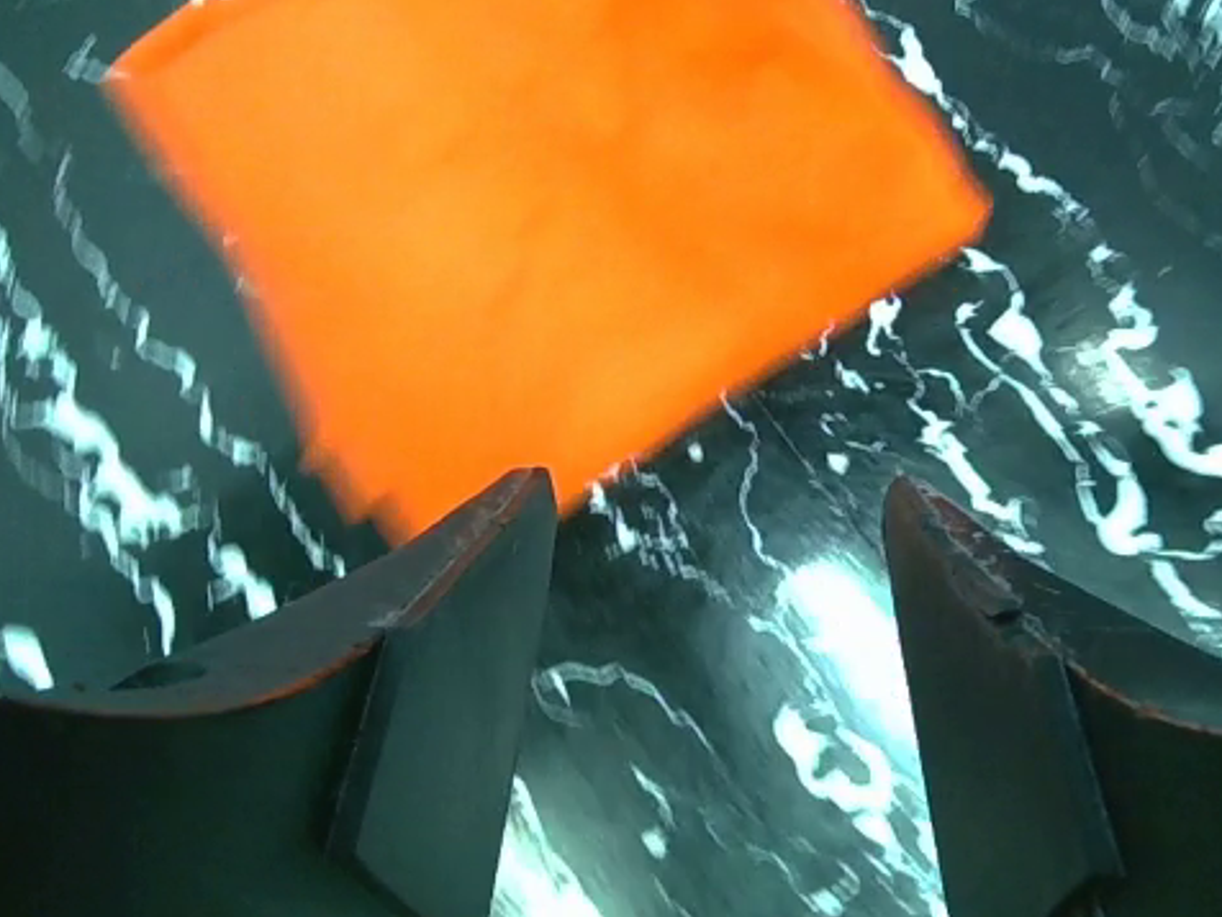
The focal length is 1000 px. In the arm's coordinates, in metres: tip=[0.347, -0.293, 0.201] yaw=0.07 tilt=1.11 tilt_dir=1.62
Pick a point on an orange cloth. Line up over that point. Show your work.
Orange cloth: at (540, 188)
Going straight down, the gripper lands at: (703, 577)
Gap right in the picture: about -0.058 m
Gap up in the picture: about 0.128 m
Picture right, in the arm's axes = (cos(yaw), sin(yaw)) = (cos(0.07), sin(0.07)) = (0.998, 0.070)
Picture up, in the arm's axes = (-sin(yaw), cos(yaw)) = (-0.070, 0.998)
Move = gap right * picture right + gap up * picture up = -0.058 * (0.998, 0.070) + 0.128 * (-0.070, 0.998) = (-0.067, 0.124) m
Target = tip + move = (0.347, -0.293) + (-0.067, 0.124) = (0.280, -0.169) m
Distance to move = sqrt((-0.067)^2 + 0.124^2) = 0.141 m
Lined up already (within 0.02 m)? 0.141 >= 0.02, so no
